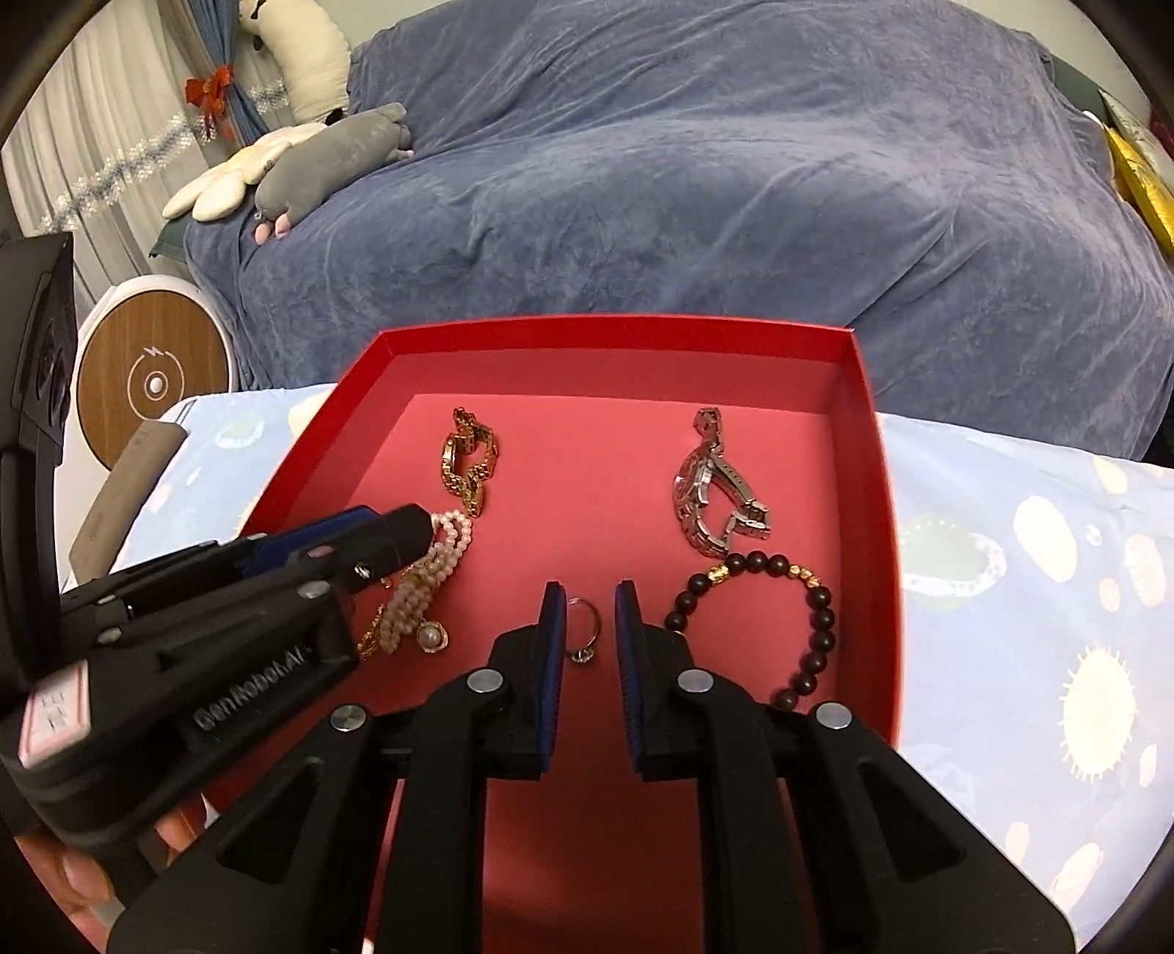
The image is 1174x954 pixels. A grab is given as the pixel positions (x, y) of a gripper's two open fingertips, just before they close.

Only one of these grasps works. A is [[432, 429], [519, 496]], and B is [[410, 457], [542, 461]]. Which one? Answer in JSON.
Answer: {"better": "B", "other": "slips"}

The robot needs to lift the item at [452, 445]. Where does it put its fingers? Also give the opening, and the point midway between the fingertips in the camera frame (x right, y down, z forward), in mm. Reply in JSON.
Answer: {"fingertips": [[429, 462], [517, 457]], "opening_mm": 48, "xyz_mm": [-56, -8, 212]}

